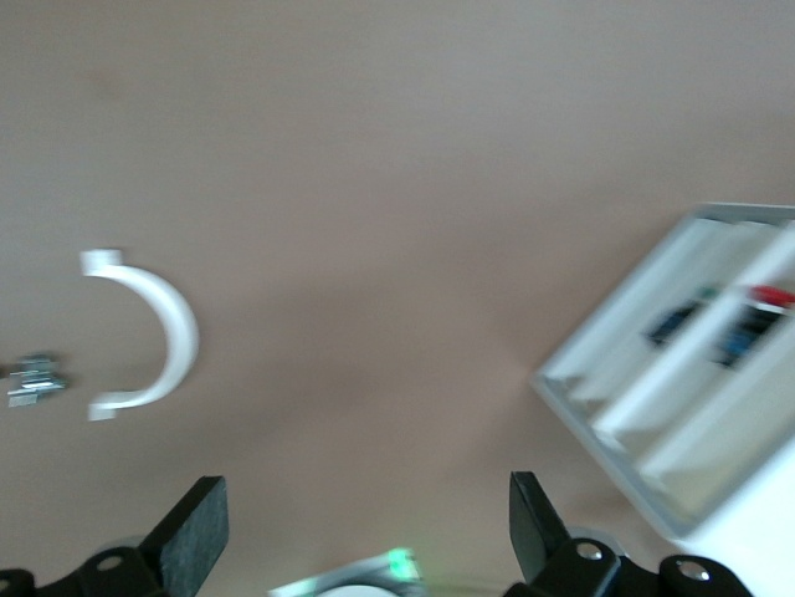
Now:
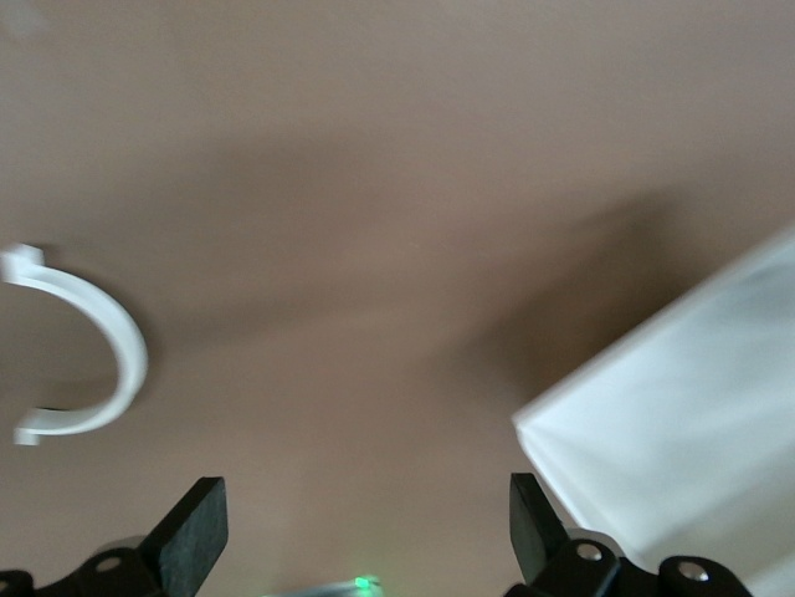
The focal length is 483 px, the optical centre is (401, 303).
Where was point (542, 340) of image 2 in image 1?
[509, 286]
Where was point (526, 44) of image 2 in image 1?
[447, 51]
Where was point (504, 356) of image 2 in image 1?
[480, 305]
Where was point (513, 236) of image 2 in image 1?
[467, 198]
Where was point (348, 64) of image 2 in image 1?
[321, 82]
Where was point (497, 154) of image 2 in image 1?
[441, 134]
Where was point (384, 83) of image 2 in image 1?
[349, 92]
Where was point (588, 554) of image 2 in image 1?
on the gripper
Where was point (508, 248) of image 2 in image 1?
[465, 208]
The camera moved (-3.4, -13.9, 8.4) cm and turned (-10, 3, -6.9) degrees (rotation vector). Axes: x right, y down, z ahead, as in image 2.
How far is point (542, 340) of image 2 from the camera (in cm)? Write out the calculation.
Match in image 1: (509, 286)
Lens distortion: small
With the camera's turn undone = (509, 286) rotated by (10, -3, 6.9) degrees = (491, 213)
Disparity in y = 213 − 340 = -127 px
Pixels from centre = 213 − 303 = -90 px
Depth = (focal length × move down − pixels from centre × move ahead) ÷ disparity = (483 × (-13.9) − (-90) × 8.4) ÷ (-127) = (-6713.7 − (-756)) ÷ (-127) = -5957.7 ÷ (-127) = 46.9 cm
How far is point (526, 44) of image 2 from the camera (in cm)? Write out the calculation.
Match in image 1: (447, 51)
Lens distortion: small
With the camera's turn undone = (447, 51) rotated by (10, -3, 6.9) degrees = (464, -59)
Disparity in y = -59 − 44 = -103 px
Pixels from centre = -59 − 303 = -362 px
Depth = (focal length × move down − pixels from centre × move ahead) ÷ disparity = (483 × (-13.9) − (-362) × 8.4) ÷ (-103) = (-6713.7 − (-3040.8)) ÷ (-103) = -3672.9 ÷ (-103) = 35.7 cm
